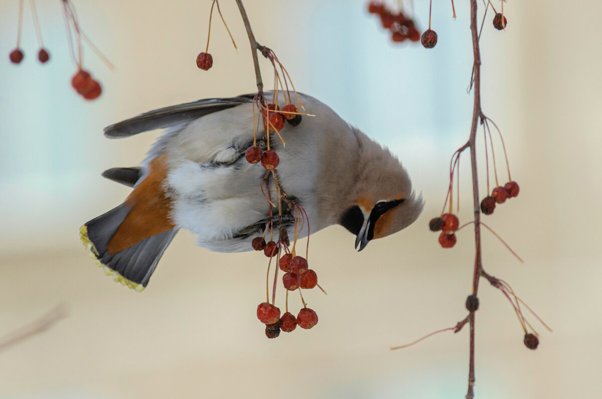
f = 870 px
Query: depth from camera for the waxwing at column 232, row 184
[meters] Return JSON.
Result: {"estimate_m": 0.436}
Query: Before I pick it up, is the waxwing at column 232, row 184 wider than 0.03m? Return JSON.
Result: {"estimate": true}
